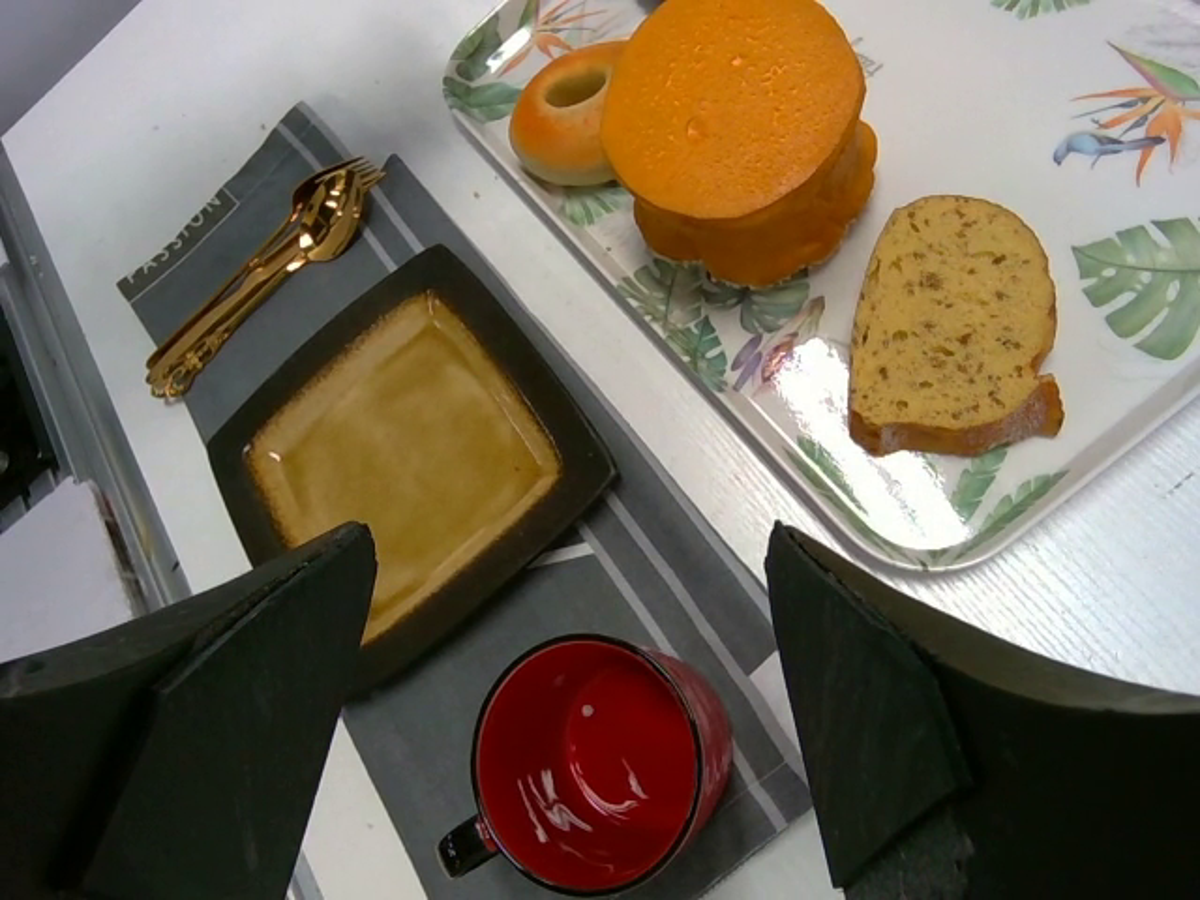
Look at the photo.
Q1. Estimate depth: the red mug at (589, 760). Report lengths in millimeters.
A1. 332 mm

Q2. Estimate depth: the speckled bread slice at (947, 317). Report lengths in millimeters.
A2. 319 mm

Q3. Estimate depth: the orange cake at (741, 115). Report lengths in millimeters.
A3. 309 mm

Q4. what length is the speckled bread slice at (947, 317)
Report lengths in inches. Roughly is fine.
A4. 5 in

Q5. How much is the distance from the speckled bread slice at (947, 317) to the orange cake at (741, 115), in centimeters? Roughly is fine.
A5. 12 cm

